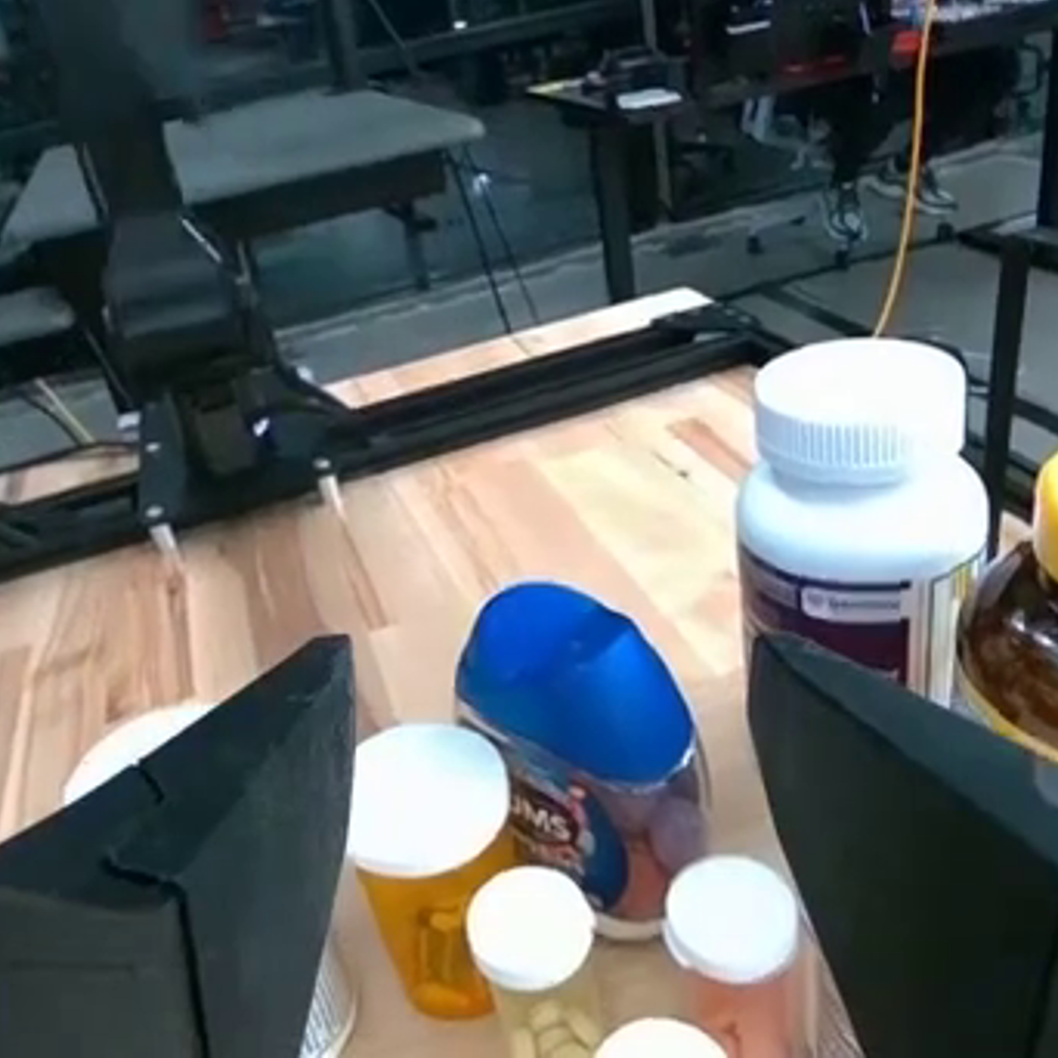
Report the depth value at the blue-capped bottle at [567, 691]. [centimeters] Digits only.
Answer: 23.2
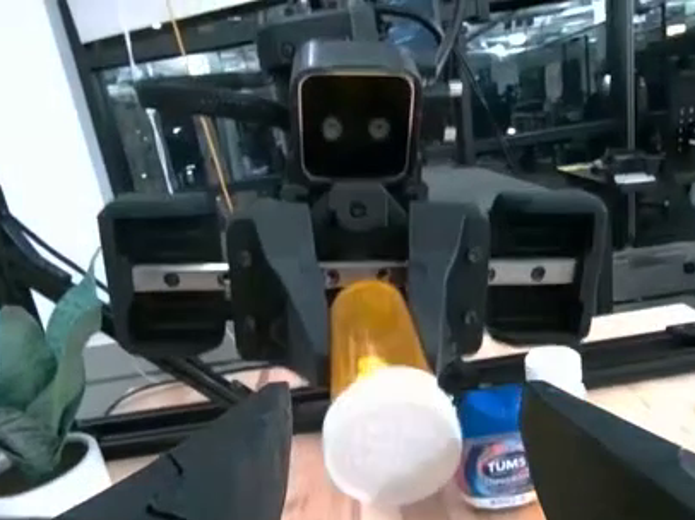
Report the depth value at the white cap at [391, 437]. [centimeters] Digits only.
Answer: 10.6
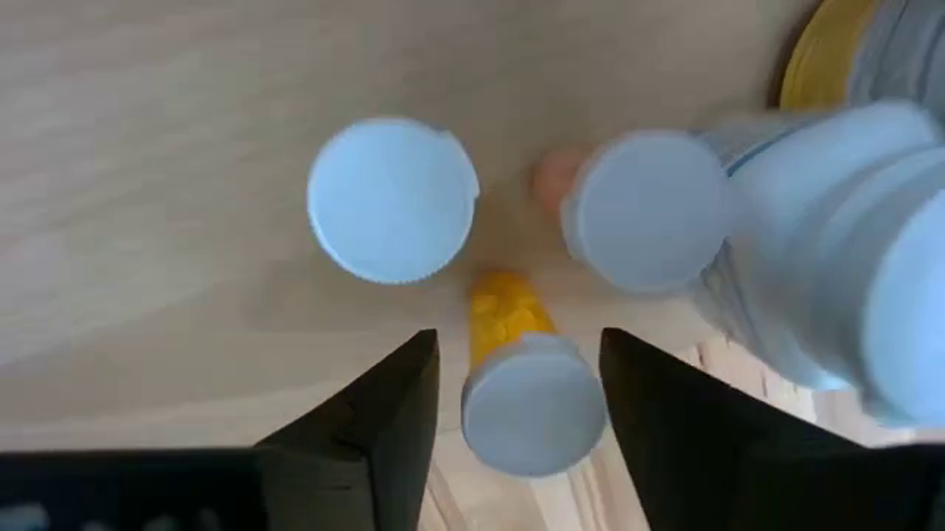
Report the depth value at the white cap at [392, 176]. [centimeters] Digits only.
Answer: 7.1
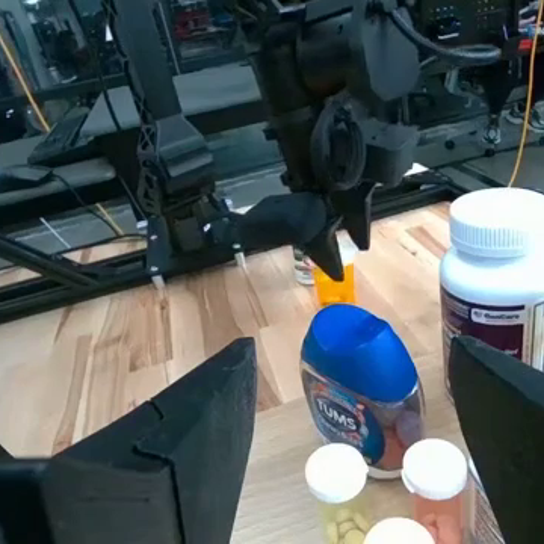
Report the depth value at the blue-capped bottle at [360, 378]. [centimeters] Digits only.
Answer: 23.1
